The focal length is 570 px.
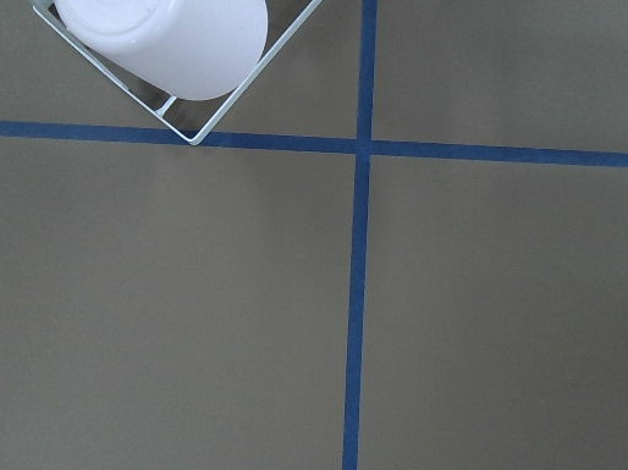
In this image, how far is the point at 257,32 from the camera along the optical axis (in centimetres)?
27.6

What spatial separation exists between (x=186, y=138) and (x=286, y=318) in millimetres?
132

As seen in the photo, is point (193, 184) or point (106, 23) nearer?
point (106, 23)

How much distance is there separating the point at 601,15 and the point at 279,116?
22.9 centimetres

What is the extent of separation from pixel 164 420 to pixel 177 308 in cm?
7.4

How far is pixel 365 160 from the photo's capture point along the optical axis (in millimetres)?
377

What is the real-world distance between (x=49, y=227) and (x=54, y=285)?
0.037 metres

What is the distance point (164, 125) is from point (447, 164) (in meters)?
0.189

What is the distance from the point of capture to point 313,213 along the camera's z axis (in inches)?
14.76

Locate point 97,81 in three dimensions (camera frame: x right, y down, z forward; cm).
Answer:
(-14.1, -10.0, 37.1)

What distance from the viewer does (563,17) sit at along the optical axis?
0.383 metres

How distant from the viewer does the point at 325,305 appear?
0.375 metres

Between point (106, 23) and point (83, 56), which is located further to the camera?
point (83, 56)

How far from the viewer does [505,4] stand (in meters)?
0.382

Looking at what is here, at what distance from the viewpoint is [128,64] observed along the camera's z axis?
0.765 ft

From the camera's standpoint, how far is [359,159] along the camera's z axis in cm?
37.7

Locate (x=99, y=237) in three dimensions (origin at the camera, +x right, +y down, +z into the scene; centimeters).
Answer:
(-13.9, 0.2, 37.0)

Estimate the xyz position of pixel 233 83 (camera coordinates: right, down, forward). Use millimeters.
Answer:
(-40, -75, 283)

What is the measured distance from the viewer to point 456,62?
380 millimetres

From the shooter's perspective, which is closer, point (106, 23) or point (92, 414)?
point (106, 23)

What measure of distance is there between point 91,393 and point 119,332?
0.142 feet
